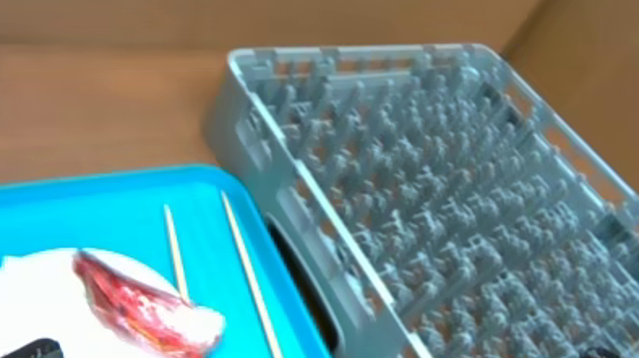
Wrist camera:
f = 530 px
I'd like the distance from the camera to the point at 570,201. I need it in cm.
Approx. 77.0 centimeters.
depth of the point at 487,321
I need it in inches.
Approx. 22.8 inches.
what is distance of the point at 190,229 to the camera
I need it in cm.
Approx. 52.2 centimeters.
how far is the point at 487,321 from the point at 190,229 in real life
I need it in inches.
Approx. 13.2 inches.
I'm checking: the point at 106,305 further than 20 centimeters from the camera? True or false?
True.
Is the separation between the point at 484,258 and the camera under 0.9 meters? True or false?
True.
